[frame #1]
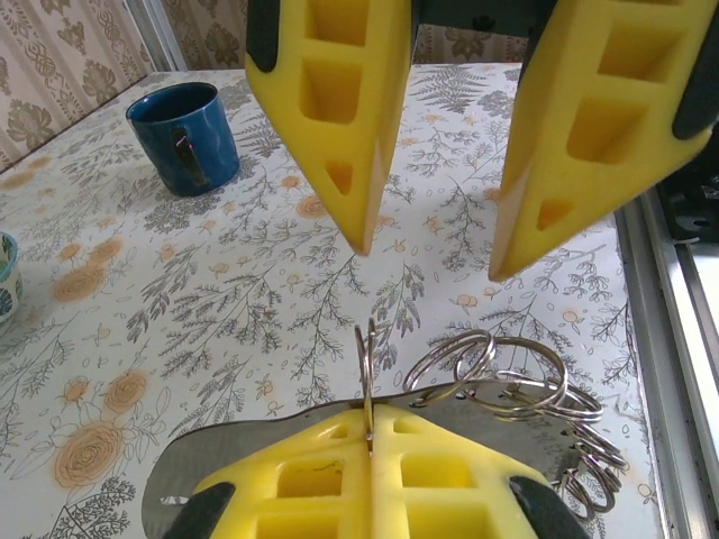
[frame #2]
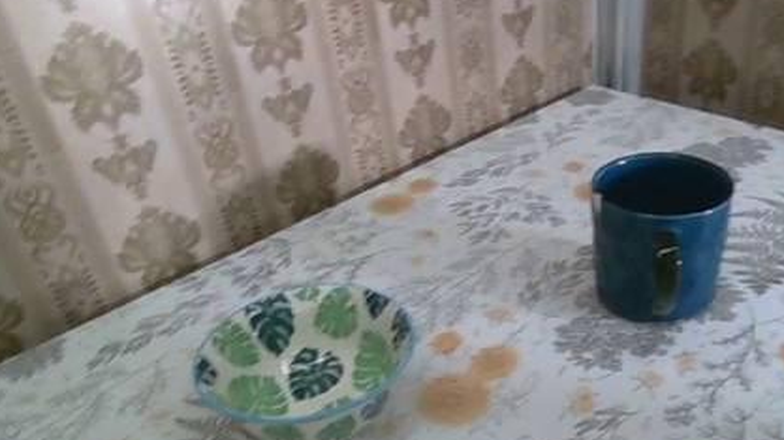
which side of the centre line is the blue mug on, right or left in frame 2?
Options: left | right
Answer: right
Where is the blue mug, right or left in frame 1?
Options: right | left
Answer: left
